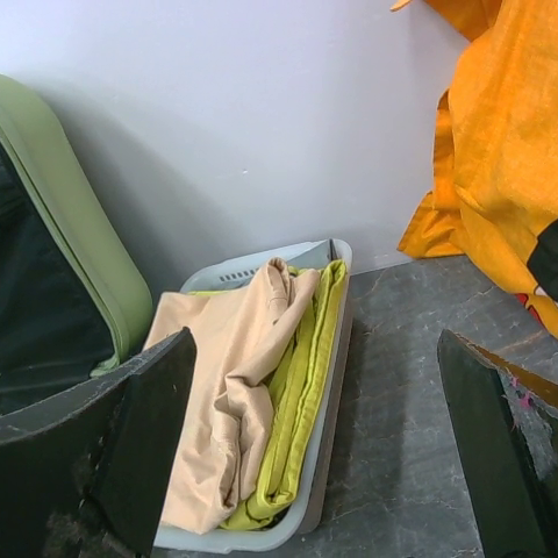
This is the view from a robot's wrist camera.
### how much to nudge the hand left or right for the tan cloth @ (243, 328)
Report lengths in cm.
left by 7.9

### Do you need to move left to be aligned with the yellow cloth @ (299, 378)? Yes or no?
Yes.

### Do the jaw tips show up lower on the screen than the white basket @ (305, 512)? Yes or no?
No.

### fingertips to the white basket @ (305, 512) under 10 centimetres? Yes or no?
No.

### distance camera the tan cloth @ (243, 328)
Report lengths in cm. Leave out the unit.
47.8

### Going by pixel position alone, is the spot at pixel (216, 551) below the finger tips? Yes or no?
Yes.

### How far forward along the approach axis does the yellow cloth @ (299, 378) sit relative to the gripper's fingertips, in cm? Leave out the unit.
12.3

